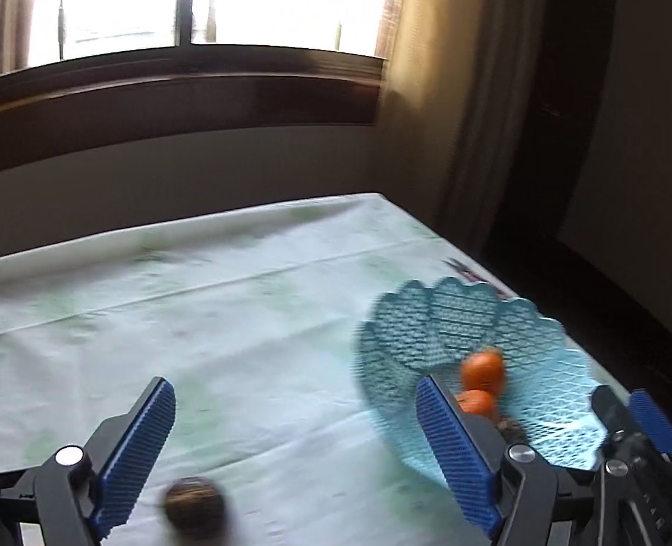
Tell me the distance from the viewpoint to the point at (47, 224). 53.0 cm.
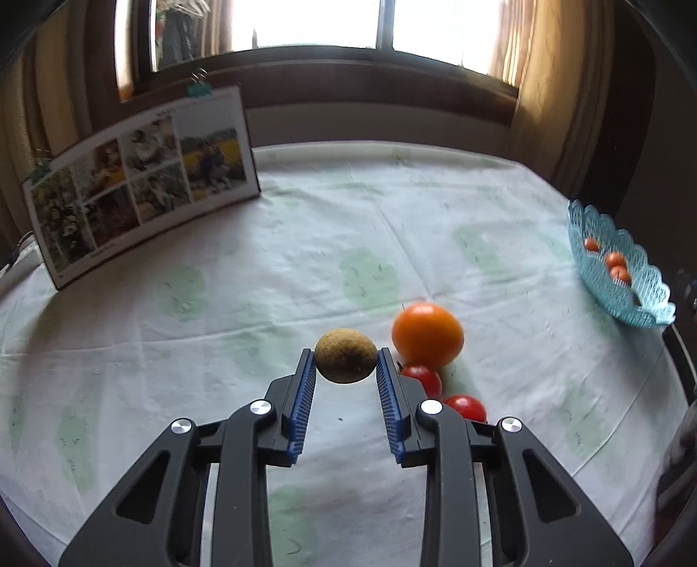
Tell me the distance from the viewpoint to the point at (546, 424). 12.6 cm.
